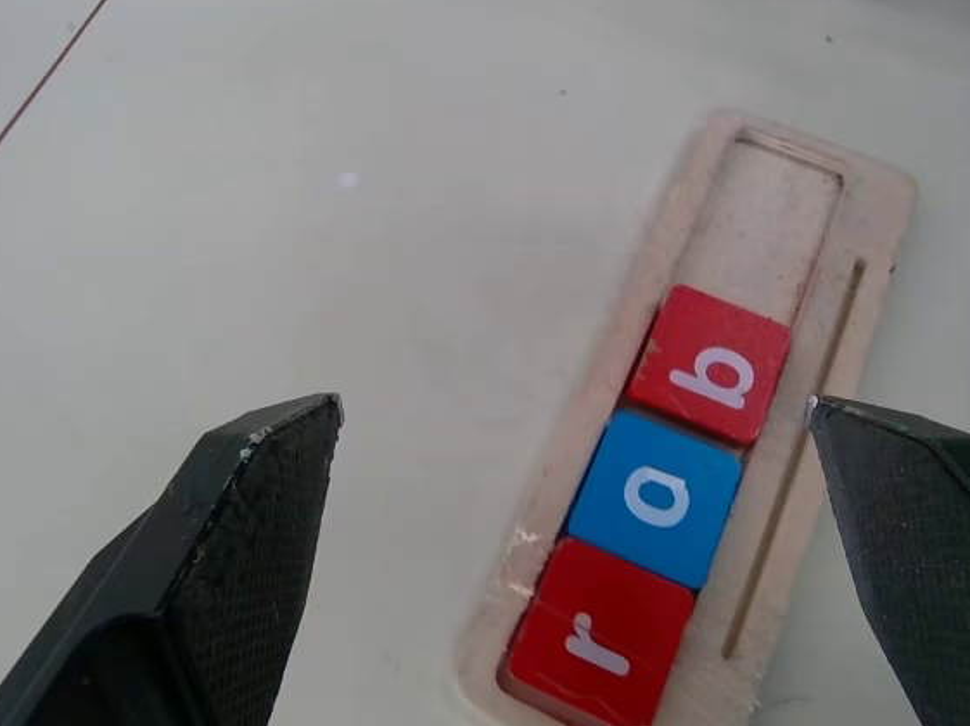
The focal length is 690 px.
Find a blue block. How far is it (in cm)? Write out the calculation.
Position in the image: (654, 503)
Endpoints: (590, 471), (723, 525)
Span in the image = √((723 - 590)² + (525 - 471)²) = 144 px
True span ≈ 3.1 cm
Depth = focal length × true span / span in the image = 690 × 3.1 / 144 = 14.9 cm
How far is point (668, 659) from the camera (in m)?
0.14
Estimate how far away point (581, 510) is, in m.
0.15
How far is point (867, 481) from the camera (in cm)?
8.6
